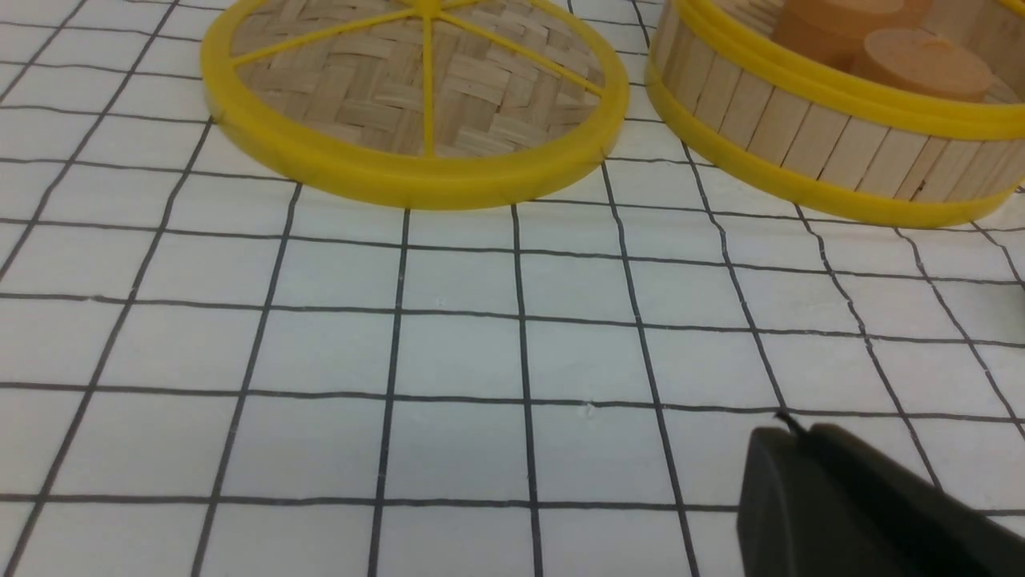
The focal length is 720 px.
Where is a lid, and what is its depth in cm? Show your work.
Position in the image: (417, 95)
Edges: (208, 104), (626, 104)
Size in the image = 626 − 208 = 418 px
Actual size ≈ 20.2 cm
Distance = focal length × actual size / size in the image = 720 × 20.2 / 418 = 34.8 cm
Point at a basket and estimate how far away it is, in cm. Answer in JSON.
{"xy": [832, 121], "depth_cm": 33.5}
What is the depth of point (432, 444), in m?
0.241
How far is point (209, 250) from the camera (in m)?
0.288
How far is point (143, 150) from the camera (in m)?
0.325
